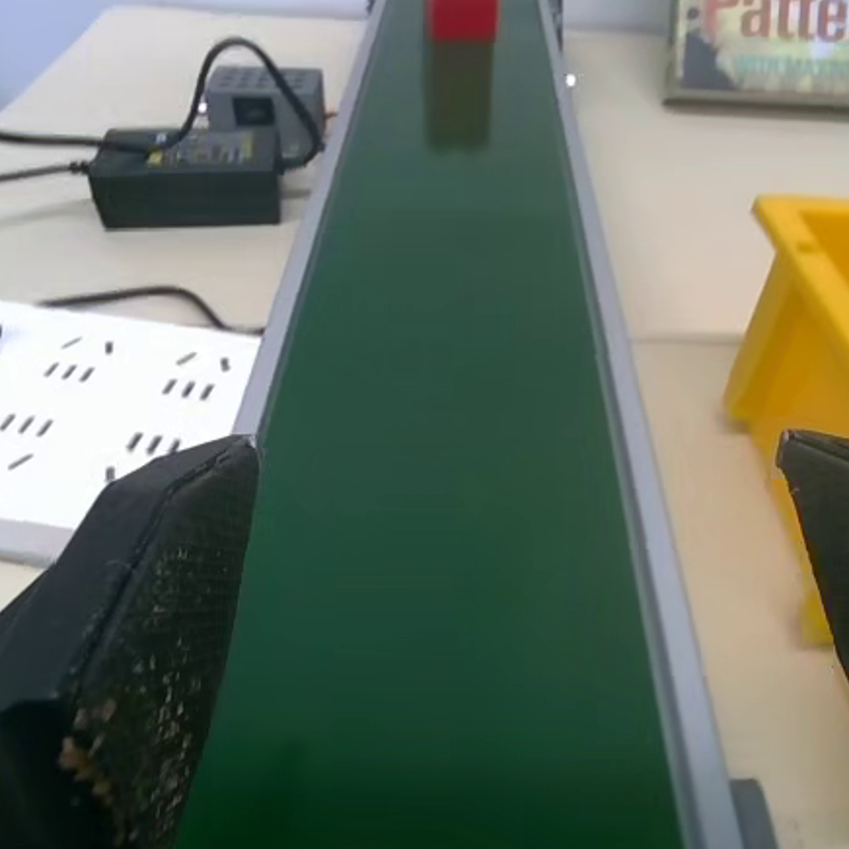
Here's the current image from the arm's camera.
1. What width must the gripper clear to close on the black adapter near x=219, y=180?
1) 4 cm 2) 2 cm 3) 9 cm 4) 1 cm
1)
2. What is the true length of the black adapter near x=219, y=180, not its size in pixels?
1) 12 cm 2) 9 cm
2)
